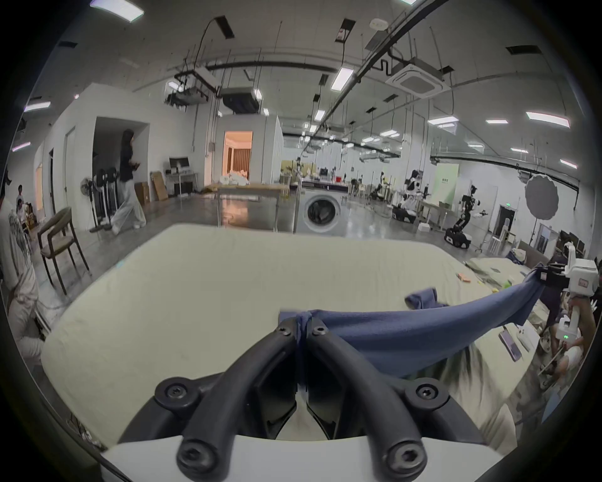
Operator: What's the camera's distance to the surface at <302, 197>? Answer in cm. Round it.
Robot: It's 206 centimeters away.
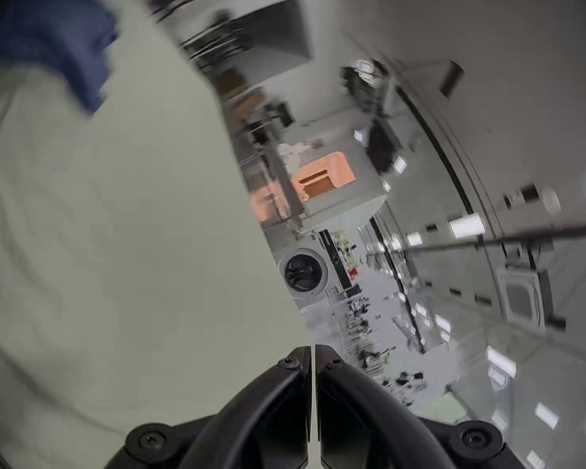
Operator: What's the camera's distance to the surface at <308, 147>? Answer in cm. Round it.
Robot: It's 685 centimeters away.
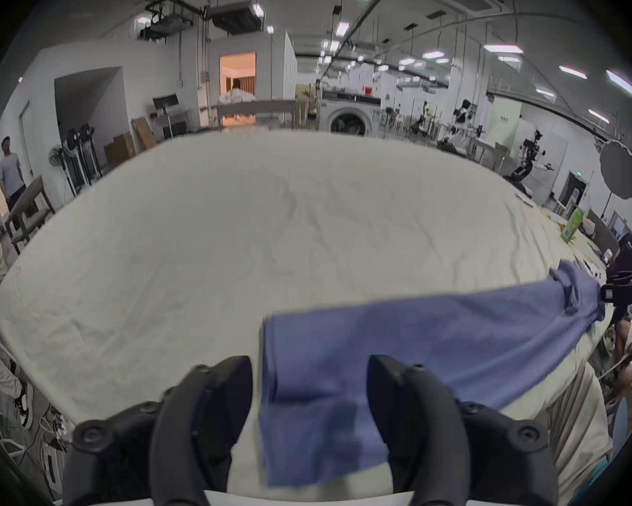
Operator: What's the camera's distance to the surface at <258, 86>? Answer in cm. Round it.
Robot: It's 484 centimeters away.
